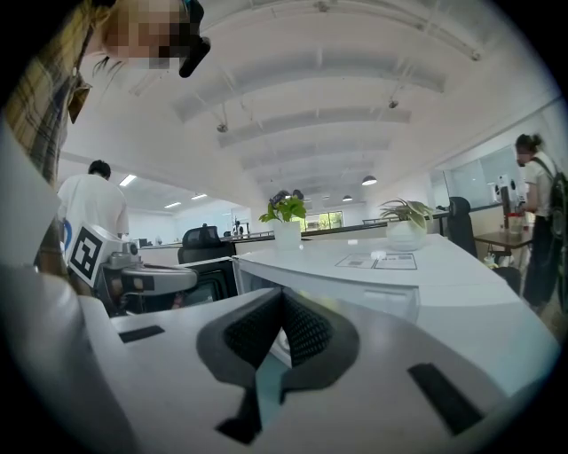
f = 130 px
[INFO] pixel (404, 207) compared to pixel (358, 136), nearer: pixel (404, 207)
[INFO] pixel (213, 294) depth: 28.7 cm
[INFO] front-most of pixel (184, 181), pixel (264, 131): pixel (184, 181)
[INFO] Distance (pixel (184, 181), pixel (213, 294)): 337.7 cm
